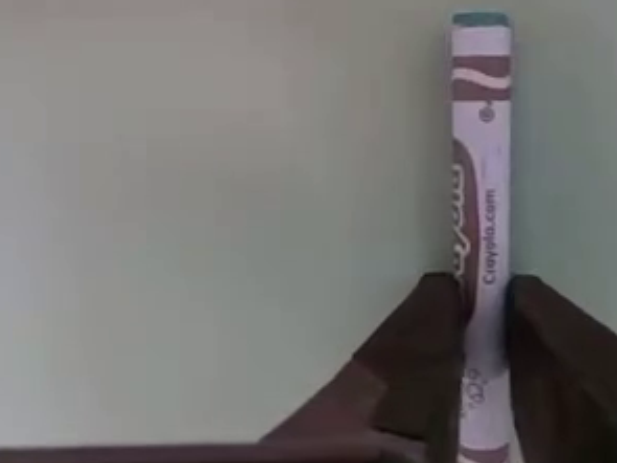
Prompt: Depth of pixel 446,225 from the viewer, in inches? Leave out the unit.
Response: 4.1

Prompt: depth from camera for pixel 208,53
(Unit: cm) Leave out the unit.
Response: 10.8

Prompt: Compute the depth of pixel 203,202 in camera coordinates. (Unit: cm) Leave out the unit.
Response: 11.3

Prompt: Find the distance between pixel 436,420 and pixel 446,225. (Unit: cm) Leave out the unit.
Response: 4.6

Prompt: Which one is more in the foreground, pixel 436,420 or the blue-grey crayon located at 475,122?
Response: pixel 436,420

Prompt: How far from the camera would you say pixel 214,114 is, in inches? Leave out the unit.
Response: 4.3

